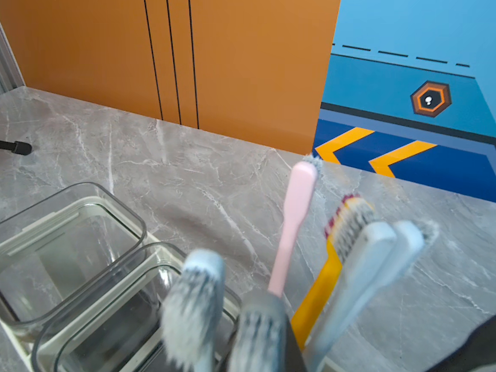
move needed by the fingertips to reach the toothbrush at (355,214), gripper frame
a. right 3 centimetres; up 3 centimetres; forward 1 centimetre b. right 3 centimetres; down 3 centimetres; forward 1 centimetre c. left 3 centimetres; up 3 centimetres; forward 1 centimetre d. left 3 centimetres; down 3 centimetres; forward 1 centimetre
Answer: a.
